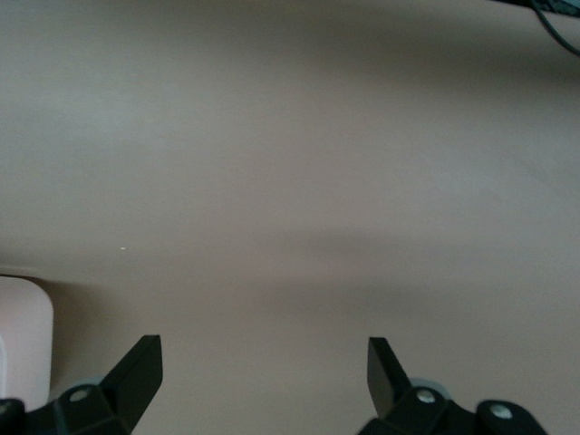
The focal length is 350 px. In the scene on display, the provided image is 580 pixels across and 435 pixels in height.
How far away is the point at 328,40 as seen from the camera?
452 mm

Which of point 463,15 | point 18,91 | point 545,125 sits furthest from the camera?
point 545,125

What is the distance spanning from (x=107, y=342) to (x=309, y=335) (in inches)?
10.93

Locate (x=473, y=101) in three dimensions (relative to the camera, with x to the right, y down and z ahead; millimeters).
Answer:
(252, -162, 483)

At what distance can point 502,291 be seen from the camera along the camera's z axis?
0.525 meters

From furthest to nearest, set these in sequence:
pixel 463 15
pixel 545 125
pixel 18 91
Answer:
pixel 545 125
pixel 463 15
pixel 18 91

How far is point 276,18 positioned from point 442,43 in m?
0.225

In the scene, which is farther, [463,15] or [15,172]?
[463,15]

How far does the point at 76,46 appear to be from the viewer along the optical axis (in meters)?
0.422

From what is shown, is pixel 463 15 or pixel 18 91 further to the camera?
pixel 463 15

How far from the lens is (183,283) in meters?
0.474

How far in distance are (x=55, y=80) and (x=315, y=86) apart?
0.322 metres

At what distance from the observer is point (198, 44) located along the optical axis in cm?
43.6

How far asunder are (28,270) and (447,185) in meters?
0.574

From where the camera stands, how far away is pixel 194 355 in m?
0.488

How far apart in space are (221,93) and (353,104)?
17.4 centimetres

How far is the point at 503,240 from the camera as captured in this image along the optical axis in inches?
20.27

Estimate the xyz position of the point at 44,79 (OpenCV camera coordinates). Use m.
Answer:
(-0.302, -0.170, 0.423)

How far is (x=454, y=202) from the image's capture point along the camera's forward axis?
0.499 metres

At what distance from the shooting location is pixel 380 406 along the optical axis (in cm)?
12.8

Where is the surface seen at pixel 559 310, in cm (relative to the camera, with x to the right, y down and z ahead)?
(41.6, 14.2, 54.0)

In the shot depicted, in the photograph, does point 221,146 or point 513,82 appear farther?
point 513,82

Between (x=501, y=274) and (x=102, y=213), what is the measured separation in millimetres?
570
